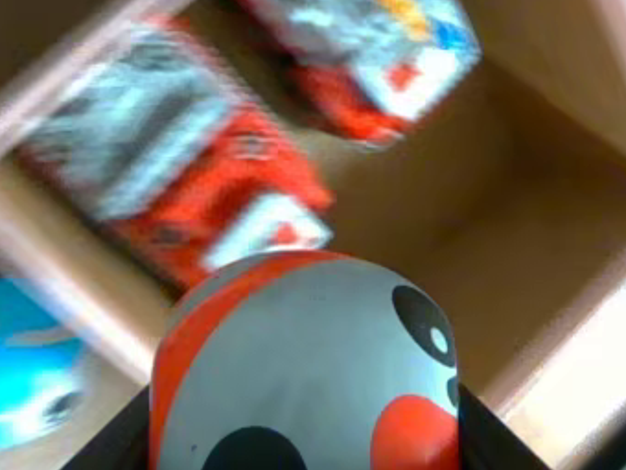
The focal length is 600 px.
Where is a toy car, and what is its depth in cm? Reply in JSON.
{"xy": [170, 157], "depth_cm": 18.6}
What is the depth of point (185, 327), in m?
0.079
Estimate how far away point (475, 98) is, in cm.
29.8
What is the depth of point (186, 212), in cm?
18.9
